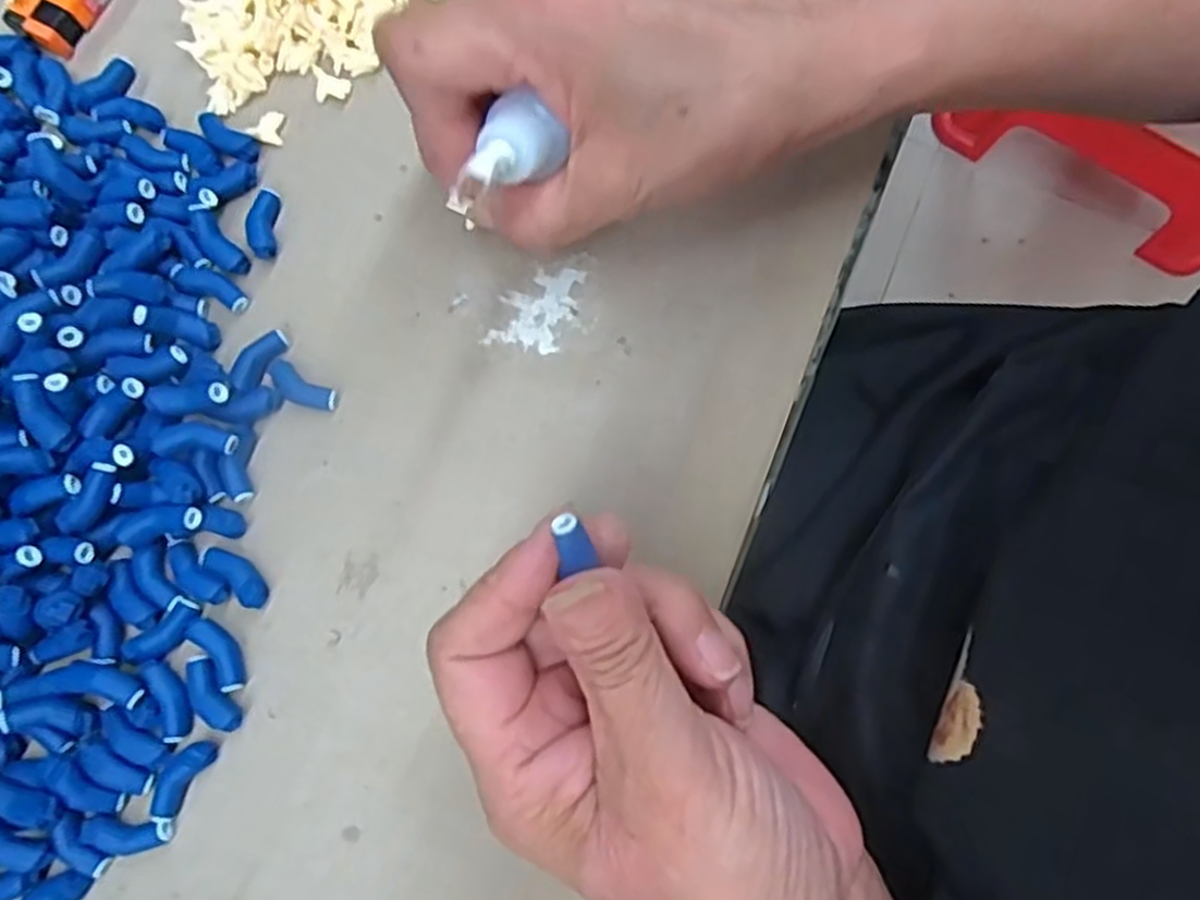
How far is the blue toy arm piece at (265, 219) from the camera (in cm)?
27.3
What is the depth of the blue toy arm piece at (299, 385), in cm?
26.3
